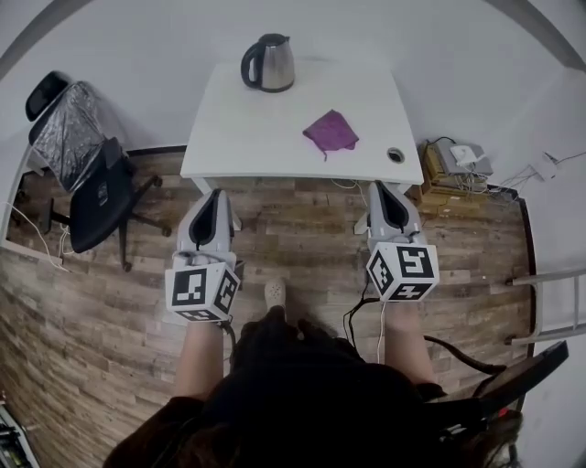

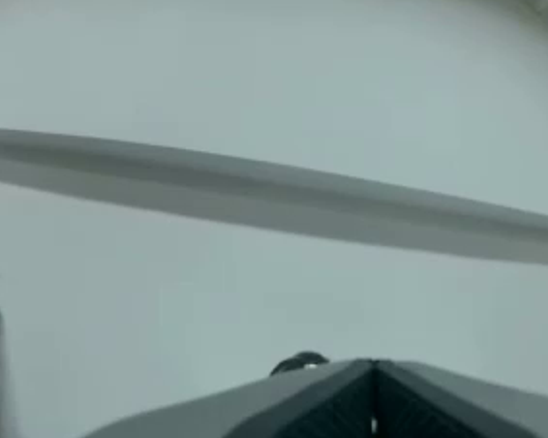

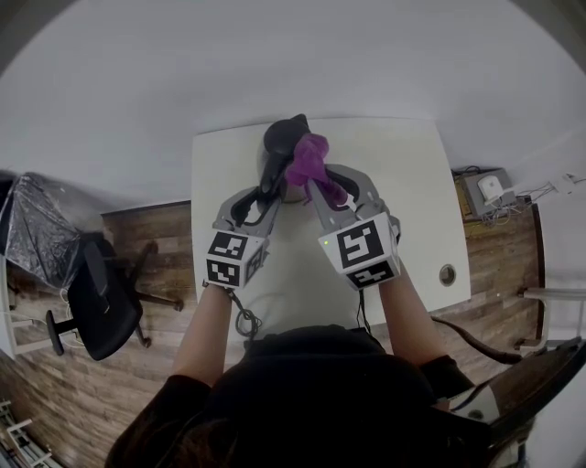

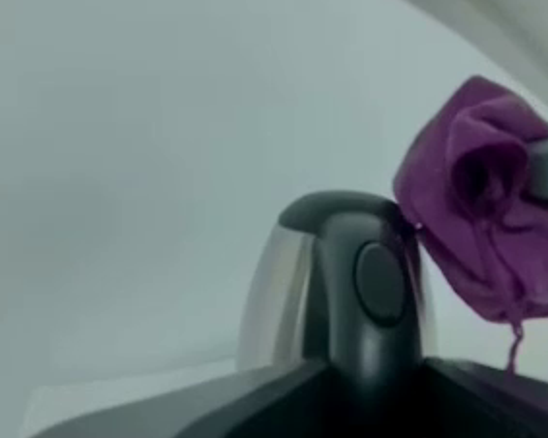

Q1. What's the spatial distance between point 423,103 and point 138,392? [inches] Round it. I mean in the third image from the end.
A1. 44 inches.

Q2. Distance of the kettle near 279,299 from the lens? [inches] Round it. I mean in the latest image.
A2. 4 inches.

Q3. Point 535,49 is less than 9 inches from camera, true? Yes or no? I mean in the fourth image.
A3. No.

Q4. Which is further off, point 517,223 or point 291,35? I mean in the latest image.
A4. Point 291,35.

